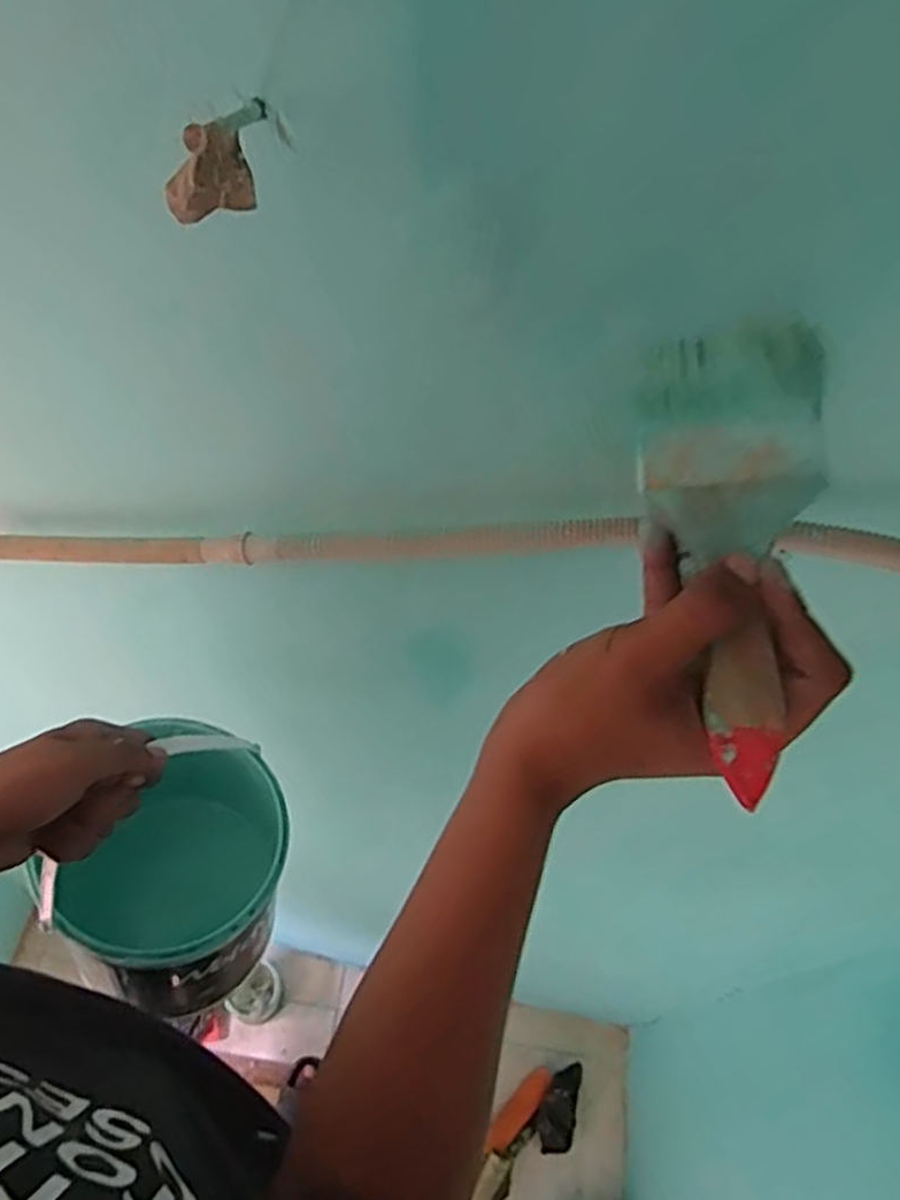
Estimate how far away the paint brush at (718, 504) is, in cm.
31.1
